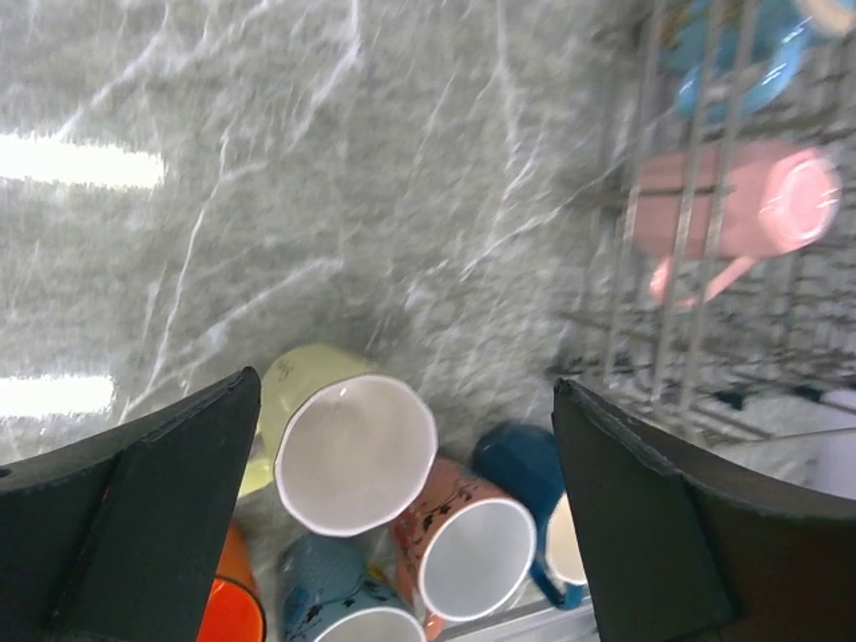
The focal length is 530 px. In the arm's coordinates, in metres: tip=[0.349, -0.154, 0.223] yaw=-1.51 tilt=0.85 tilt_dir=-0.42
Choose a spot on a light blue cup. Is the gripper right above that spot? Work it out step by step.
Light blue cup: pixel (792, 26)
Spot straight below the gripper: (265, 307)
Error right in the picture ≈ 0.278 m
Error up in the picture ≈ 0.168 m
Picture right, in the arm's axes = (cos(yaw), sin(yaw)) = (cos(-1.51), sin(-1.51)) = (0.061, -0.998)
Picture up, in the arm's axes = (-sin(yaw), cos(yaw)) = (0.998, 0.061)
Move = error right · picture right + error up · picture up = 0.278 · (0.061, -0.998) + 0.168 · (0.998, 0.061) = (0.185, -0.267) m
Target = tip + move = (0.349, -0.154) + (0.185, -0.267) = (0.534, -0.421) m
Length of the move = √(0.185² + (-0.267)²) = 0.325 m
Lined up (within 0.02 m)? 0.325 ≥ 0.02, so no
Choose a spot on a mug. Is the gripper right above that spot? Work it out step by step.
Mug: pixel (367, 468)
Spot straight below the gripper: (265, 307)
Error right in the picture ≈ 0.035 m
Error up in the picture ≈ -0.081 m
Picture right, in the arm's axes = (cos(yaw), sin(yaw)) = (cos(-1.51), sin(-1.51)) = (0.061, -0.998)
Picture up, in the arm's axes = (-sin(yaw), cos(yaw)) = (0.998, 0.061)
Move = error right · picture right + error up · picture up = 0.035 · (0.061, -0.998) + (-0.081) · (0.998, 0.061) = (-0.079, -0.040) m
Target = tip + move = (0.349, -0.154) + (-0.079, -0.040) = (0.270, -0.194) m
Length of the move = √((-0.079)² + (-0.040)²) = 0.089 m
Lined up (within 0.02 m)? 0.089 ≥ 0.02, so no
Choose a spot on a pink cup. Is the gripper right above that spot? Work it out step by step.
Pink cup: pixel (785, 186)
Spot straight below the gripper: (265, 307)
Error right in the picture ≈ 0.271 m
Error up in the picture ≈ 0.076 m
Picture right, in the arm's axes = (cos(yaw), sin(yaw)) = (cos(-1.51), sin(-1.51)) = (0.061, -0.998)
Picture up, in the arm's axes = (-sin(yaw), cos(yaw)) = (0.998, 0.061)
Move = error right · picture right + error up · picture up = 0.271 · (0.061, -0.998) + 0.076 · (0.998, 0.061) = (0.092, -0.266) m
Target = tip + move = (0.349, -0.154) + (0.092, -0.266) = (0.441, -0.420) m
Length of the move = √(0.092² + (-0.266)²) = 0.281 m
Lined up (within 0.02 m)? 0.281 ≥ 0.02, so no
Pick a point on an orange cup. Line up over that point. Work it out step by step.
Orange cup: pixel (233, 618)
Spot straight below the gripper: (265, 307)
Error right in the picture ≈ -0.037 m
Error up in the picture ≈ -0.153 m
Picture right, in the arm's axes = (cos(yaw), sin(yaw)) = (cos(-1.51), sin(-1.51)) = (0.061, -0.998)
Picture up, in the arm's axes = (-sin(yaw), cos(yaw)) = (0.998, 0.061)
Move = error right · picture right + error up · picture up = -0.037 · (0.061, -0.998) + (-0.153) · (0.998, 0.061) = (-0.155, 0.028) m
Target = tip + move = (0.349, -0.154) + (-0.155, 0.028) = (0.194, -0.126) m
Length of the move = √((-0.155)² + 0.028²) = 0.158 m
Lined up before moving (within 0.02 m)? 0.158 ≥ 0.02, so no
